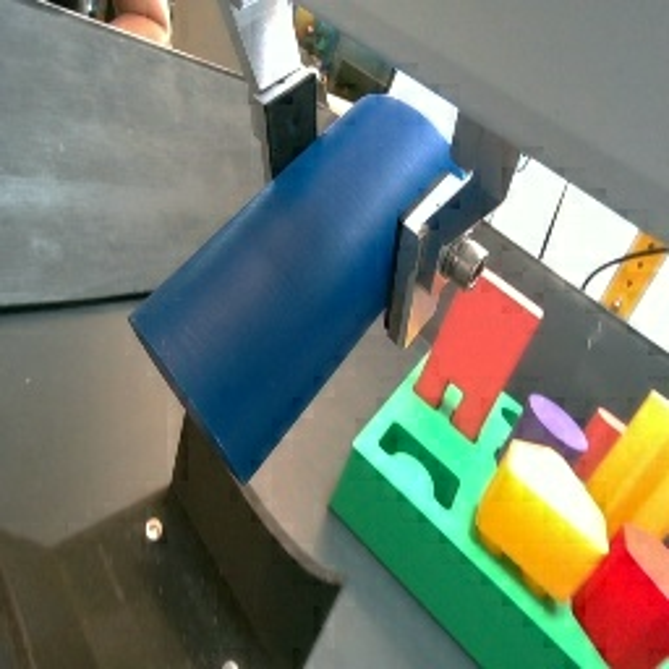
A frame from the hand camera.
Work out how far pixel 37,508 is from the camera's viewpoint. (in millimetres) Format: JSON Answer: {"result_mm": 228}
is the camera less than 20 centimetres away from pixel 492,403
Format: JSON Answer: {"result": false}
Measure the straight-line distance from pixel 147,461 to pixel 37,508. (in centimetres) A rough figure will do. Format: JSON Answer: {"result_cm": 6}
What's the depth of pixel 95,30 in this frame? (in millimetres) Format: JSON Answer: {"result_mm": 393}
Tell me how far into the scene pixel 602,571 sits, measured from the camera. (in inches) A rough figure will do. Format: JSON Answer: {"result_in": 10}
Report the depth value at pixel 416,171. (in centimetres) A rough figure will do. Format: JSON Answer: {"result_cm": 12}
